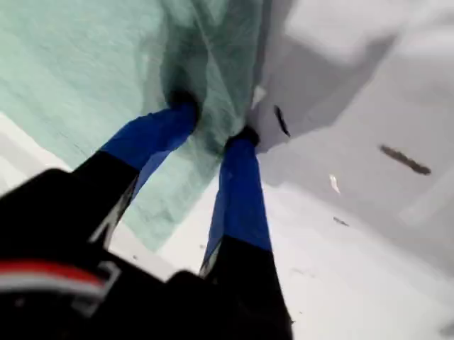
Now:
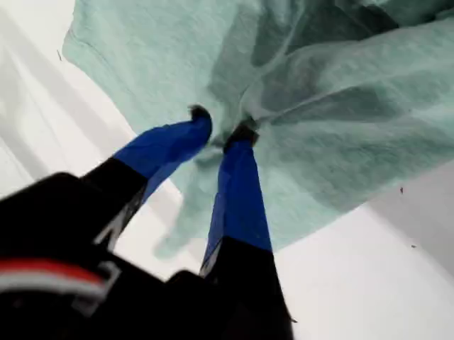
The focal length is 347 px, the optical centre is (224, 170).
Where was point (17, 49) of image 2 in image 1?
out of view
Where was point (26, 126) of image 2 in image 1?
out of view
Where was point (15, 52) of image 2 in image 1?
out of view
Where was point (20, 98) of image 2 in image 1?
out of view
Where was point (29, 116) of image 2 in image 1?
out of view
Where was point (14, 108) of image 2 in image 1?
out of view
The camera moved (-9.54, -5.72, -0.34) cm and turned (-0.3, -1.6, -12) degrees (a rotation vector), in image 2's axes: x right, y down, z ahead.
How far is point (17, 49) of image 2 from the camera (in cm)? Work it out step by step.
In image 1: out of view, so can't triangulate
Depth ≈ 35.9 cm
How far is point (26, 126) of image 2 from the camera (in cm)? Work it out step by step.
In image 1: out of view, so can't triangulate
Depth ≈ 43.9 cm
